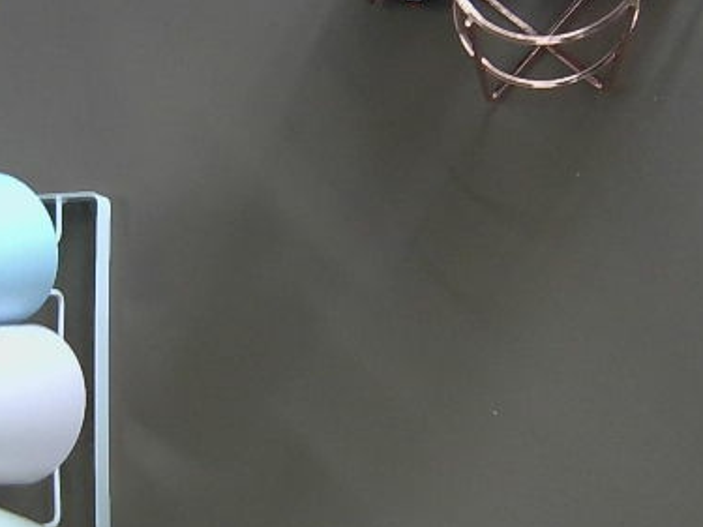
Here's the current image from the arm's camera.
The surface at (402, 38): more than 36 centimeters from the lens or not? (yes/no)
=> yes
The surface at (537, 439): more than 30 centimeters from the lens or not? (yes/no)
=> yes
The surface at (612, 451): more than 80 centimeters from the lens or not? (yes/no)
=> no
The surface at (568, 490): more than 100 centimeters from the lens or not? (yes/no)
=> no
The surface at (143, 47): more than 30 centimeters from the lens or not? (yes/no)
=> yes
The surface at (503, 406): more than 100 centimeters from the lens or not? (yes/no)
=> no
